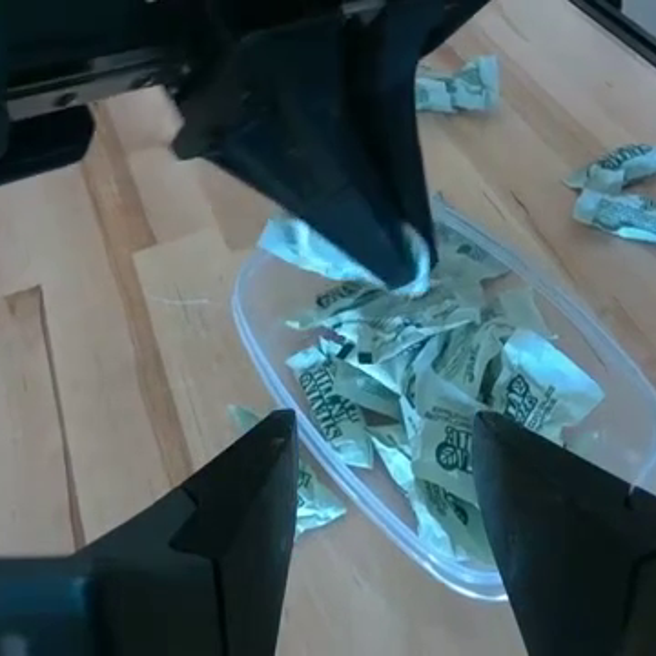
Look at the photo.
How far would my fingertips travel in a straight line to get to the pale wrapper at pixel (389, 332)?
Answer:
The pale wrapper at pixel (389, 332) is located 97 mm from the end effector's fingertips.
